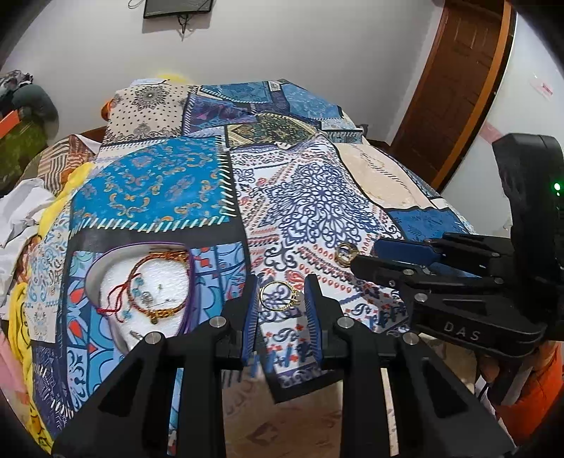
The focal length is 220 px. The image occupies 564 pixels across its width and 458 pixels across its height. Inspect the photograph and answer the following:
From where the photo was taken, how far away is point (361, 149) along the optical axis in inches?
16.10

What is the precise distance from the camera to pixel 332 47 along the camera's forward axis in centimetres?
113.7

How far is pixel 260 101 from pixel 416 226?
2.138 feet

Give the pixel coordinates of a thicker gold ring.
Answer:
(345, 253)

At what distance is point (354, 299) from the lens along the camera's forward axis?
148 millimetres

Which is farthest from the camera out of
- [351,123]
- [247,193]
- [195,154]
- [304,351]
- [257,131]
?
[351,123]

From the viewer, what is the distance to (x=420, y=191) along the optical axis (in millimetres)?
337

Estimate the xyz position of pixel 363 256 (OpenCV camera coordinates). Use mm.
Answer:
(59, 21, 150)

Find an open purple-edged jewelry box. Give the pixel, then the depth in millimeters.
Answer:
(141, 282), 141 millimeters

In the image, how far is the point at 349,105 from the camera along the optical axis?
5.230 ft

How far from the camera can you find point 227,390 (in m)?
0.10

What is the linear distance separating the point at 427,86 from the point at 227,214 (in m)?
2.21

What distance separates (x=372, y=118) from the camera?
5.841 ft

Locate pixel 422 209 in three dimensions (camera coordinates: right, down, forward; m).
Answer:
(0.213, -0.026, 0.280)

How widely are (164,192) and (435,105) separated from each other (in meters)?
2.13

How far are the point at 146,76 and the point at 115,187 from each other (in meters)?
1.28

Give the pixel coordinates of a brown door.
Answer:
(458,81)

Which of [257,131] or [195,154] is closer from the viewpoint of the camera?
[195,154]

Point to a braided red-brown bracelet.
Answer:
(159,285)

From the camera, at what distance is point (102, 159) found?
0.36m

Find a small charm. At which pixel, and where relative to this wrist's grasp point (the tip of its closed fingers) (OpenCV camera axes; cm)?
[280, 295], offset (-0.1, 1.3, 1.5)

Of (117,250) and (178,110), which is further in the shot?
(178,110)
